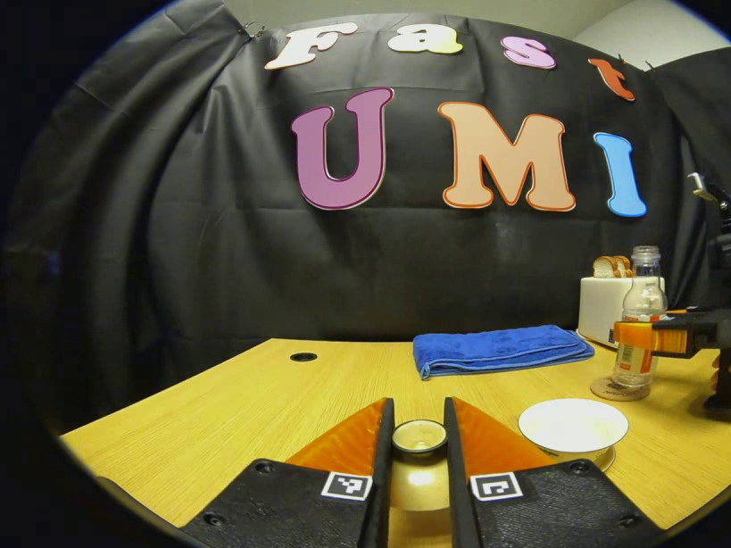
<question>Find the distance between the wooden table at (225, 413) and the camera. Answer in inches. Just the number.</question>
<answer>11</answer>
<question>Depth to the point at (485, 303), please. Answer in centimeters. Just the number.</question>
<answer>60</answer>
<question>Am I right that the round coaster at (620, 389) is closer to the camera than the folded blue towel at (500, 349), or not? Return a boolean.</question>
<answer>True</answer>
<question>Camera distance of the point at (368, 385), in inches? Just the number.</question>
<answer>15</answer>
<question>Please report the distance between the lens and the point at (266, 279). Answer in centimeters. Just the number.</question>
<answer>67</answer>
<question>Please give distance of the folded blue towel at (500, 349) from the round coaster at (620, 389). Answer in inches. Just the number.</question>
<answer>10</answer>
